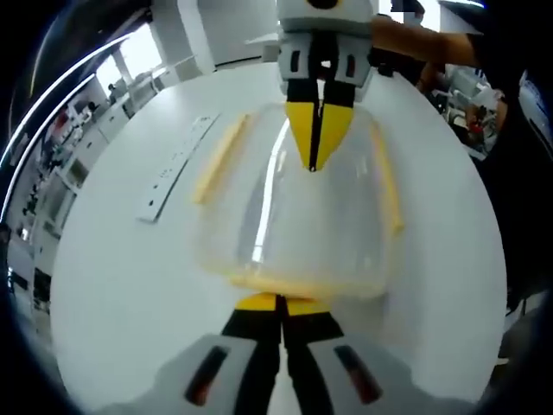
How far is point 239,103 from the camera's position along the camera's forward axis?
377 mm

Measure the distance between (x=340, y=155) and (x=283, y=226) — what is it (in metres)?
0.134

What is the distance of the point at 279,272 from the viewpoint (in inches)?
6.77

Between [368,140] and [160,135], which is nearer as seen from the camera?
[368,140]

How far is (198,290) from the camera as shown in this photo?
170 mm

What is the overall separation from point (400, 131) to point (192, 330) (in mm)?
437

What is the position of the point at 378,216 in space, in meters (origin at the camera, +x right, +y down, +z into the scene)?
(0.115, 0.011, 0.187)

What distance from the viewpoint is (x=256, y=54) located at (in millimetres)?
3396

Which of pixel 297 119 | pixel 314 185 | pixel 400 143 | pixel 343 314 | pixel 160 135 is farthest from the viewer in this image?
pixel 160 135

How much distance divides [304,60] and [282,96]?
29.6 cm

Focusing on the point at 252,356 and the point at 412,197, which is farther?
the point at 412,197

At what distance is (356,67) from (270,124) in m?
0.221

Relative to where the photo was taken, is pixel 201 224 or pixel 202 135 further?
pixel 202 135

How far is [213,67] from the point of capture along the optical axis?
340.4cm

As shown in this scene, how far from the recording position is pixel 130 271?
0.615ft

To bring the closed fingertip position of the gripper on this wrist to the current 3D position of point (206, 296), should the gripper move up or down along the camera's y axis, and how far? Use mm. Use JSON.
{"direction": "down", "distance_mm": 44}

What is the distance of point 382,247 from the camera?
16.8 centimetres

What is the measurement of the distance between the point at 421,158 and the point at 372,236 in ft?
0.592

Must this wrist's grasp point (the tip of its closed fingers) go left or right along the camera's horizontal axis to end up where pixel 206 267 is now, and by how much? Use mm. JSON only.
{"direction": "left", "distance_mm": 78}

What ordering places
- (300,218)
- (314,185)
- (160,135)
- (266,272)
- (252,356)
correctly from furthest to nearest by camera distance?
1. (160,135)
2. (314,185)
3. (300,218)
4. (266,272)
5. (252,356)

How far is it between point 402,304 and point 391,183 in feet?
0.485

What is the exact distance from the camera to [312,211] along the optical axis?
0.203 metres

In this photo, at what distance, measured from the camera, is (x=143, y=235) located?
217mm

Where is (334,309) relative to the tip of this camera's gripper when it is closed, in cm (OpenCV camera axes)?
(5.4, 4.5, 2.0)

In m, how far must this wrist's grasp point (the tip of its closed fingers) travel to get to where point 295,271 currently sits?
0.051

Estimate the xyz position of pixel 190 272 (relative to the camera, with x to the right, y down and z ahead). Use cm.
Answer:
(-10.2, 7.5, 18.1)

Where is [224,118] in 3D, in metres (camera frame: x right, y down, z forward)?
(-0.118, -0.189, 0.346)
